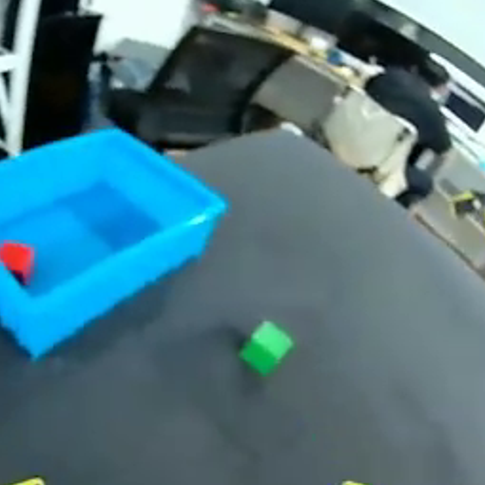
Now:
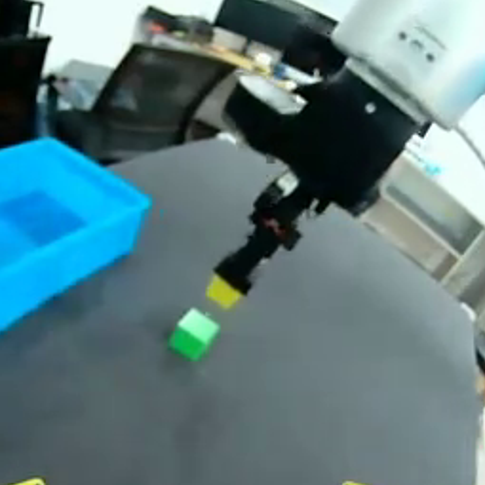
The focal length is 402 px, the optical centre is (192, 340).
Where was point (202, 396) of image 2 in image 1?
[270, 412]
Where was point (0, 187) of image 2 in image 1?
[63, 182]
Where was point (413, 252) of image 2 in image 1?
[464, 249]
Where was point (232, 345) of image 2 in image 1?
[301, 357]
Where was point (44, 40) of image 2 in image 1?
[96, 18]
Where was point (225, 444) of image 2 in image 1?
[291, 462]
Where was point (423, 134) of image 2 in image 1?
[477, 128]
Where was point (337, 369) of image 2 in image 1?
[399, 385]
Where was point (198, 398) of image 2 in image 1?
[267, 414]
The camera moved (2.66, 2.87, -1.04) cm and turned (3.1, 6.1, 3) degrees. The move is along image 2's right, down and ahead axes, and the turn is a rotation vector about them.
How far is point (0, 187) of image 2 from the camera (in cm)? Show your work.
In image 1: (63, 182)
Lens distortion: too large to triangulate
Depth ≈ 39.7 cm
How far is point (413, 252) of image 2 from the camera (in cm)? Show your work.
In image 1: (464, 249)
Lens distortion: too large to triangulate
Depth ≈ 268.0 cm
